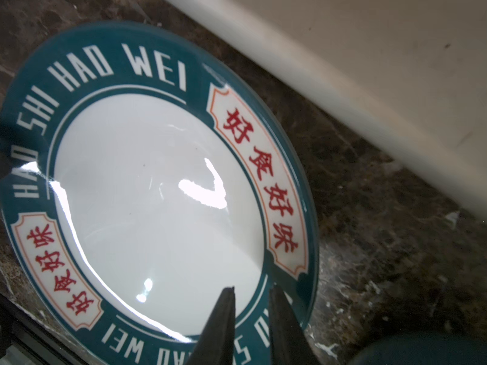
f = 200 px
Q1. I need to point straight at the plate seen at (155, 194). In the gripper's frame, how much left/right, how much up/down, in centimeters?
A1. left by 5.6 centimeters / up by 2.6 centimeters

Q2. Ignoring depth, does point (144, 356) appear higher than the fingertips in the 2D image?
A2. no

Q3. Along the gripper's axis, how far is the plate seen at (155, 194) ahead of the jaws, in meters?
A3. 0.044 meters

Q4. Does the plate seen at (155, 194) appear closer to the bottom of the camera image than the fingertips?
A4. no

